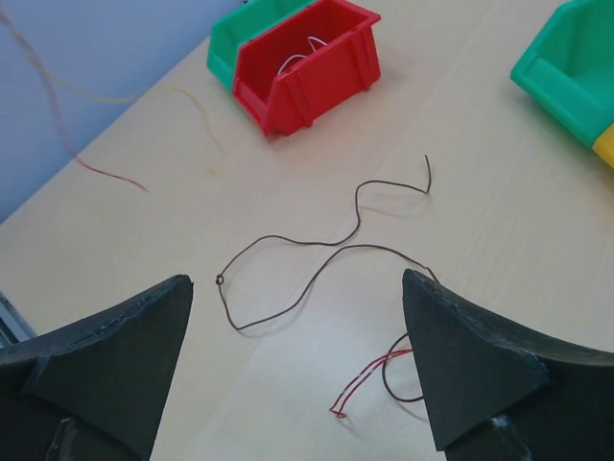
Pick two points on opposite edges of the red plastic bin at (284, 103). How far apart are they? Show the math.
Real span ≈ 18.2 cm
Edge pixels: (242, 106), (371, 26)
Span in the image = √((371 − 242)² + (106 − 26)²) = 152 px
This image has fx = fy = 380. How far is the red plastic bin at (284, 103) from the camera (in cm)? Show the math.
Distance = focal length × real span / span in the image = 380 × 18.2 / 152 = 45.5 cm
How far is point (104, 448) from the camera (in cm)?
8.6
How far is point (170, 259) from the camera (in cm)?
41.1
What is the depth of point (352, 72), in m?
0.456
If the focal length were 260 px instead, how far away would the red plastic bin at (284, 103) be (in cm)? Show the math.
Distance = focal length × real span / span in the image = 260 × 18.2 / 152 = 31.1 cm
